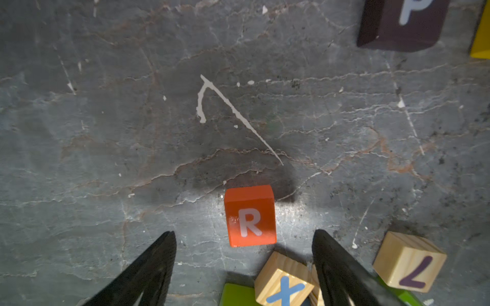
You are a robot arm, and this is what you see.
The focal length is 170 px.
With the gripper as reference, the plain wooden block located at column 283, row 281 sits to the right.
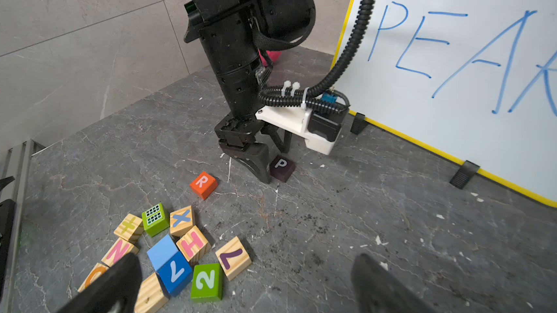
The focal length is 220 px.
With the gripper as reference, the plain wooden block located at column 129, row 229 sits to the left.
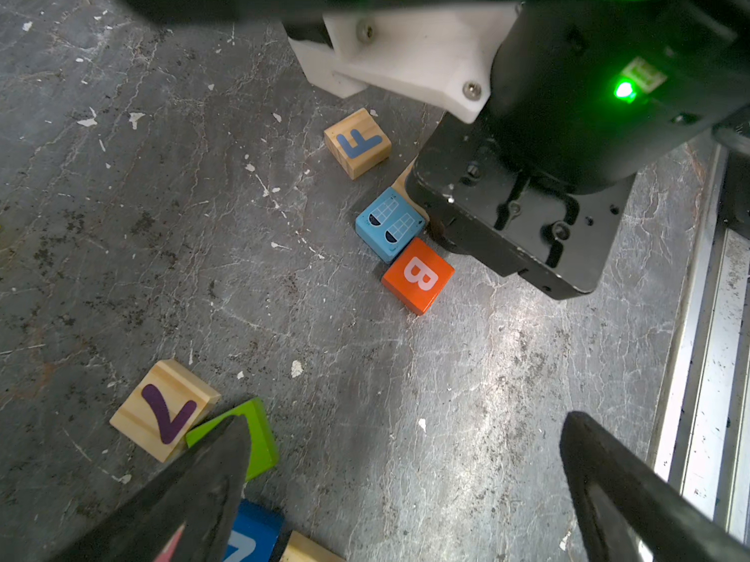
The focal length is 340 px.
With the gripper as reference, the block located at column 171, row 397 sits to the left.
